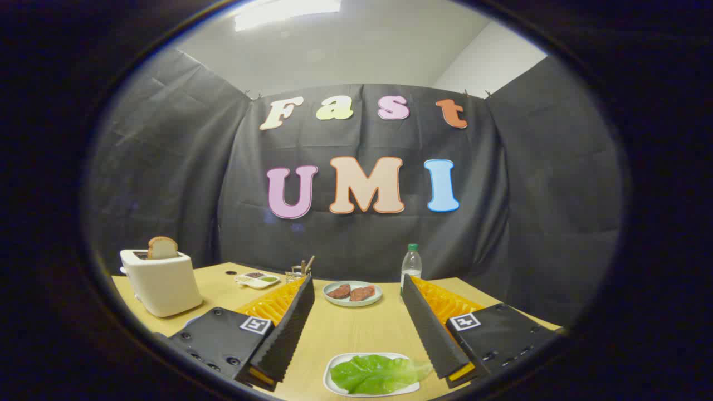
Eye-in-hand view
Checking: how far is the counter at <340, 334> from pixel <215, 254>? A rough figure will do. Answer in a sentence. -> The real-world distance between the counter at <340, 334> and pixel <215, 254> is approximately 1.02 meters.
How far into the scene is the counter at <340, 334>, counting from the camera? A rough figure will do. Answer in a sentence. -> The distance from the camera to the counter at <340, 334> is 0.33 meters.
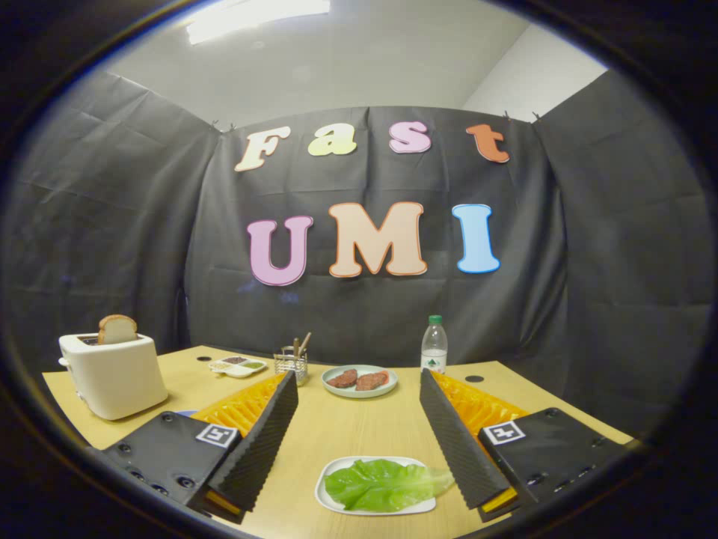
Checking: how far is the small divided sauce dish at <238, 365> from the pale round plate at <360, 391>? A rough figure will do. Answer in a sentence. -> The real-world distance between the small divided sauce dish at <238, 365> and the pale round plate at <360, 391> is approximately 0.44 meters.
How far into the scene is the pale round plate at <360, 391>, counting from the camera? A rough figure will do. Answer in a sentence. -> The distance from the camera to the pale round plate at <360, 391> is 0.50 meters.
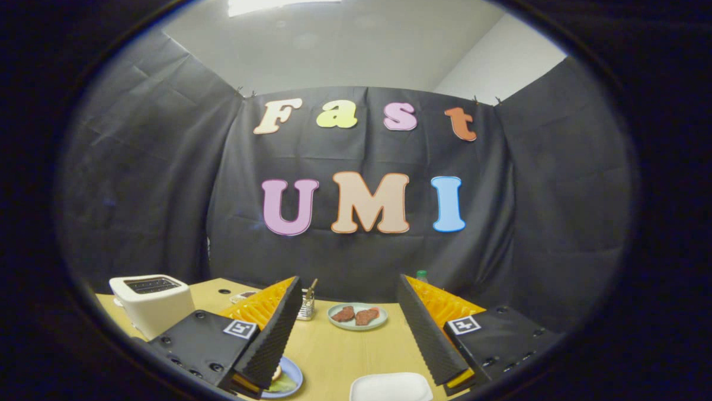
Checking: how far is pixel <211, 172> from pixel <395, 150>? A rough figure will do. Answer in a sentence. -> The real-world distance between pixel <211, 172> and pixel <395, 150> is approximately 1.10 meters.
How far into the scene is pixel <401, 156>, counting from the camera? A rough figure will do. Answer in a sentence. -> The distance from the camera to pixel <401, 156> is 0.97 meters.
